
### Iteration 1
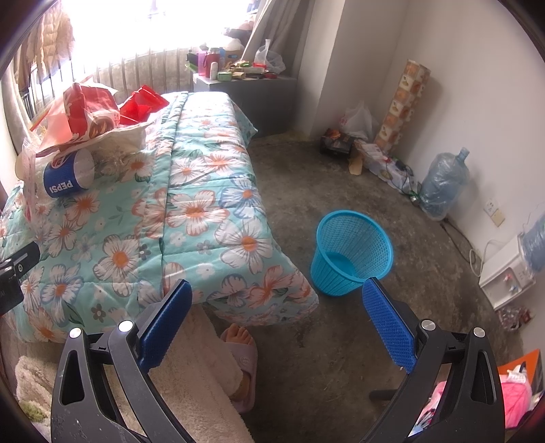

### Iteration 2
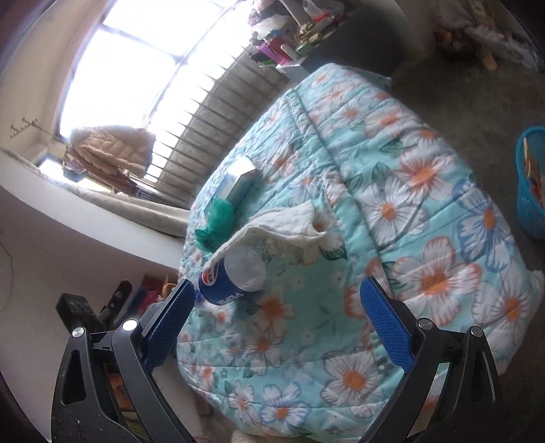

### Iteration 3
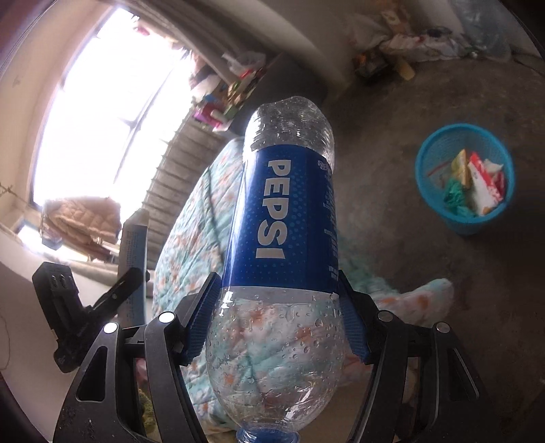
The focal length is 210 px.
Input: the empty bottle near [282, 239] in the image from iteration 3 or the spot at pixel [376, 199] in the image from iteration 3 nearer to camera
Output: the empty bottle near [282, 239] in the image from iteration 3
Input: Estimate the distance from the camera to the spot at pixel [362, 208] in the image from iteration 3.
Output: 0.720 meters
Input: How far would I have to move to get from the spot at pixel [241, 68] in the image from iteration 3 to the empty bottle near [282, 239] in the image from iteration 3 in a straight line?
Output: 1.282 meters
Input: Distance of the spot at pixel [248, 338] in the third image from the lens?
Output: 0.078 meters
